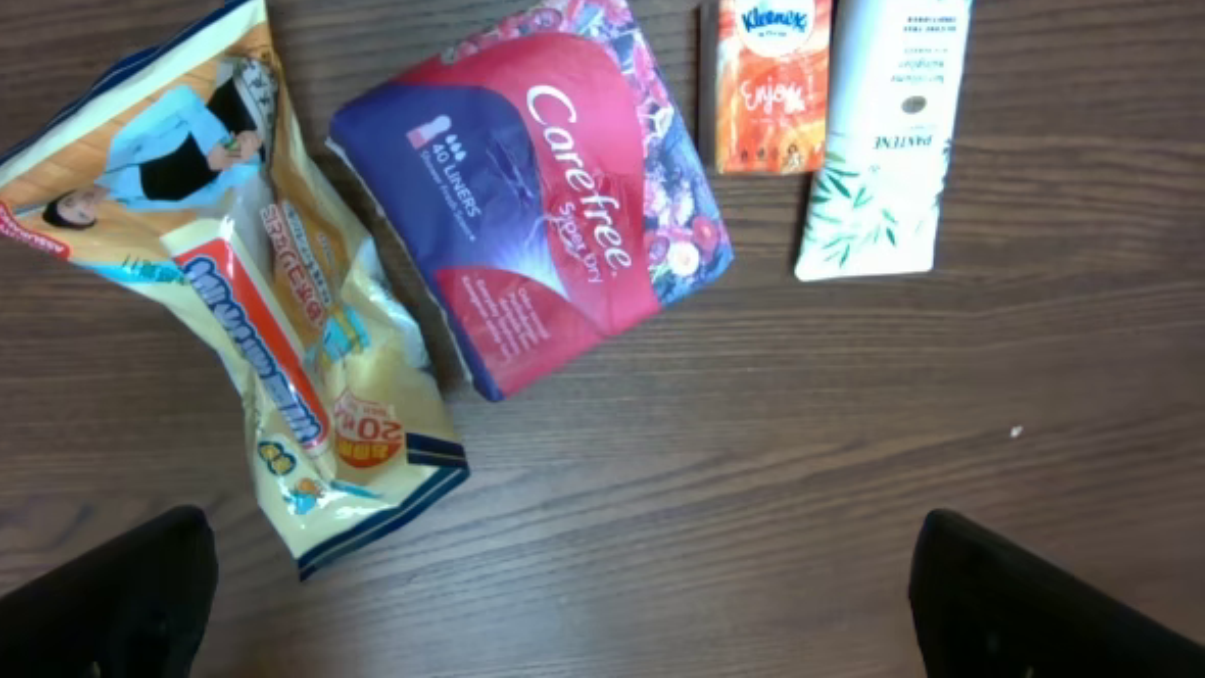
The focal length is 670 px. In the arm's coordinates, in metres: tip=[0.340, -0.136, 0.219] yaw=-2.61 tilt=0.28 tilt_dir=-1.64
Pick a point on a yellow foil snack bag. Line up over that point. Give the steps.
Yellow foil snack bag: at (168, 188)
Going straight down, the gripper lands at: (483, 301)
Error right in the picture ≈ -0.105 m
Error up in the picture ≈ 0.044 m
Picture right, in the arm's axes = (cos(yaw), sin(yaw)) = (cos(-2.61), sin(-2.61)) = (-0.862, -0.507)
Picture up, in the arm's axes = (-sin(yaw), cos(yaw)) = (0.507, -0.862)
Move = error right × picture right + error up × picture up = -0.105 × (-0.862, -0.507) + 0.044 × (0.507, -0.862) = (0.113, 0.015) m
New position = tip + move = (0.340, -0.136) + (0.113, 0.015) = (0.453, -0.121) m
Length of the move = √(0.113² + 0.015²) = 0.114 m
Lined up before the move (within 0.02 m)? 0.114 ≥ 0.02, so no
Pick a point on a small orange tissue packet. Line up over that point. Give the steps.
Small orange tissue packet: at (762, 27)
Going straight down, the gripper lands at: (483, 301)
Error right in the picture ≈ 0.121 m
Error up in the picture ≈ 0.110 m
Picture right, in the arm's axes = (cos(yaw), sin(yaw)) = (cos(-2.61), sin(-2.61)) = (-0.862, -0.507)
Picture up, in the arm's axes = (-sin(yaw), cos(yaw)) = (0.507, -0.862)
Move = error right × picture right + error up × picture up = 0.121 × (-0.862, -0.507) + 0.110 × (0.507, -0.862) = (-0.049, -0.156) m
New position = tip + move = (0.340, -0.136) + (-0.049, -0.156) = (0.291, -0.292) m
Length of the move = √((-0.049)² + (-0.156)²) = 0.164 m
Lined up before the move (within 0.02 m)? 0.164 ≥ 0.02, so no
